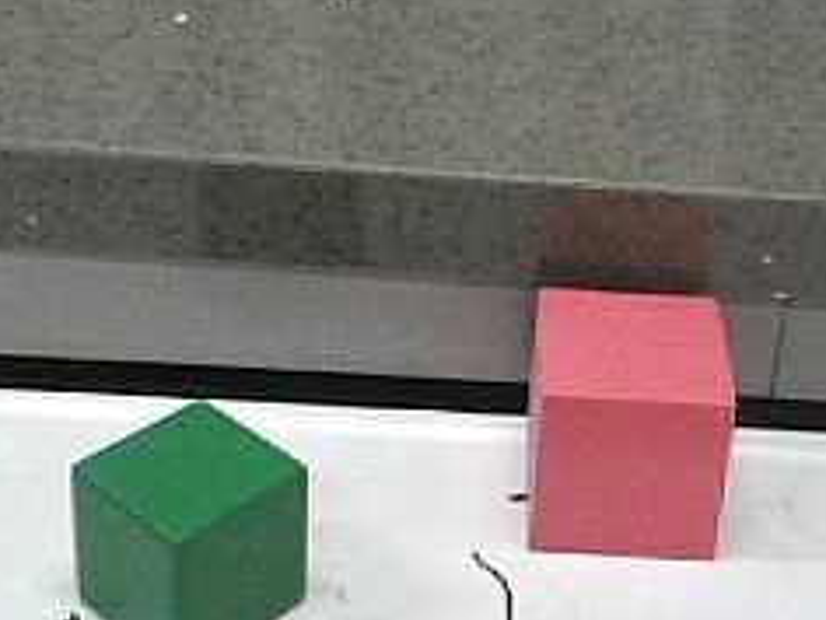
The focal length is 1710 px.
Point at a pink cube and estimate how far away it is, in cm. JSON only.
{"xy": [631, 415], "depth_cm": 51.4}
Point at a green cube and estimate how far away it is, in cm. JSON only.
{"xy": [187, 506], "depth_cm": 47.3}
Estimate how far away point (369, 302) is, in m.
0.588
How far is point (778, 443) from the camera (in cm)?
59.9
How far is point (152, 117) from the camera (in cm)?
57.8
